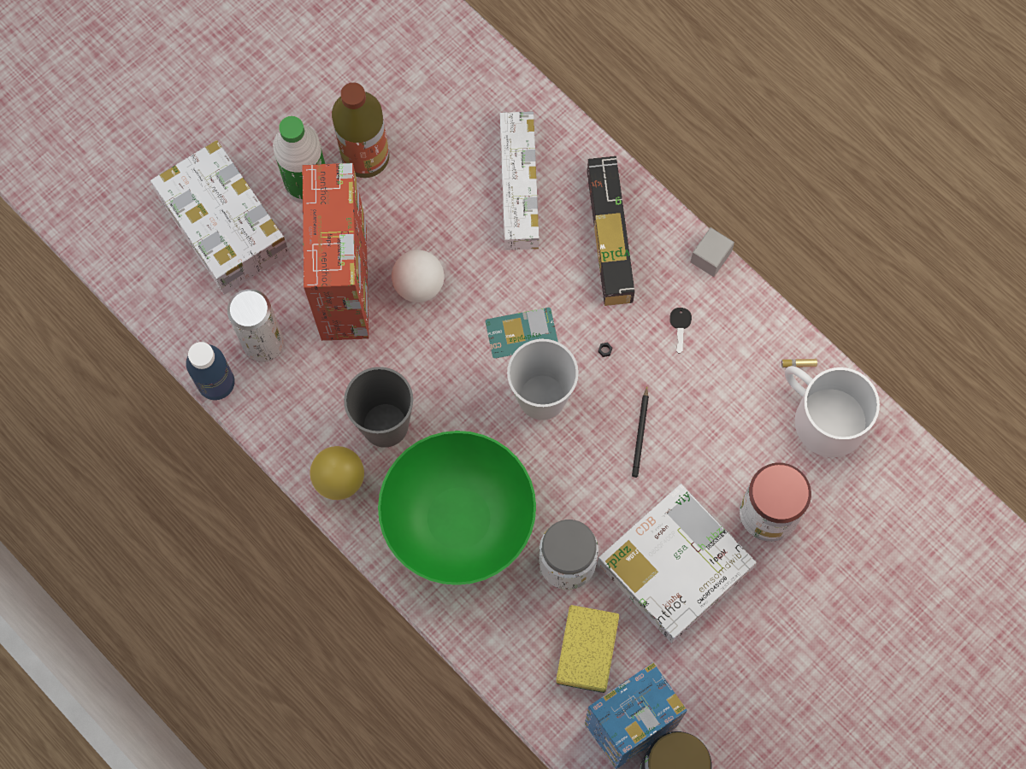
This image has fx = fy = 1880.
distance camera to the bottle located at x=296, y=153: 2.32 m
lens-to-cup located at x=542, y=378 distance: 2.38 m
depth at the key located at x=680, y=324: 2.40 m
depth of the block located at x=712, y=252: 2.39 m
